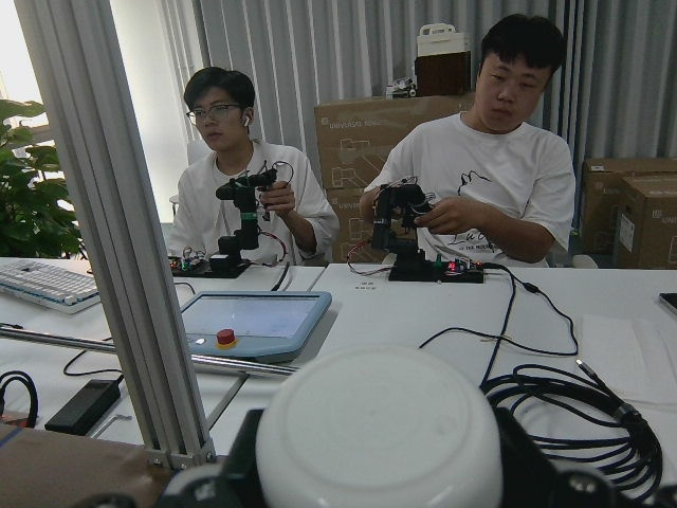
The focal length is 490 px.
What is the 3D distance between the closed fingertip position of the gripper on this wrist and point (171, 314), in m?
0.325

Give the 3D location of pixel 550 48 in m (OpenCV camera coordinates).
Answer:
(0.482, -0.473, 1.127)

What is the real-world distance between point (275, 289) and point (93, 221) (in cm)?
64.3

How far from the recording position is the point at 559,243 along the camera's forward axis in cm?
132.0

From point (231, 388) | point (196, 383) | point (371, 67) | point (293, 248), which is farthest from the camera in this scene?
point (371, 67)

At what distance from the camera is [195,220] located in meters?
1.517

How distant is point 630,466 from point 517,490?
52.6cm

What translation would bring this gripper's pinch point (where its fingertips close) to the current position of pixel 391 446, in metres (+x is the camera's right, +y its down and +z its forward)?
(0.000, -0.014, -0.048)

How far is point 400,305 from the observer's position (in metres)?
0.959

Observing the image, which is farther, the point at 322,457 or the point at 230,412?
the point at 230,412

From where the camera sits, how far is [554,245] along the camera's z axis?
132.1cm

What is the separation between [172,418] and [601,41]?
3178 mm

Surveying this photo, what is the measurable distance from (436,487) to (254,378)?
708 mm

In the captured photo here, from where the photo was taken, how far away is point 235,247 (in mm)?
1175

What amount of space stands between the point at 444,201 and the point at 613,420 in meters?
0.700

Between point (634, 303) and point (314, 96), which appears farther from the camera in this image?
point (314, 96)

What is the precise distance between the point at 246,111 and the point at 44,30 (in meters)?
1.154

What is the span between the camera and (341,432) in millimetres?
117

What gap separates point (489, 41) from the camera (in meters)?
1.177

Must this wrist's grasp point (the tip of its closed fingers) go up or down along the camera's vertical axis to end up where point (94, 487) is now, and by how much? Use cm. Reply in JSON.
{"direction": "down", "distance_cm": 17.8}

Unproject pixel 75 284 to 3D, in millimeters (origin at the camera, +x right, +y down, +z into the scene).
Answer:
(-613, 69, 1136)

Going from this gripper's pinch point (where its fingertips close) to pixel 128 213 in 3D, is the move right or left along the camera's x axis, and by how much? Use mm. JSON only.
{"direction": "left", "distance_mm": 181}

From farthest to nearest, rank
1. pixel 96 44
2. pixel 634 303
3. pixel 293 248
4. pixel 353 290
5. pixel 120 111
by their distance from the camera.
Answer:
1. pixel 293 248
2. pixel 353 290
3. pixel 634 303
4. pixel 120 111
5. pixel 96 44

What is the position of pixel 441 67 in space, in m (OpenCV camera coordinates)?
(0.532, -0.985, 2.593)

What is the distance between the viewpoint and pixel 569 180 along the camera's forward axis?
1348mm

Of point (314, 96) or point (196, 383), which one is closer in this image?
point (196, 383)

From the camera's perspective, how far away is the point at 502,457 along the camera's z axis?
0.445ft
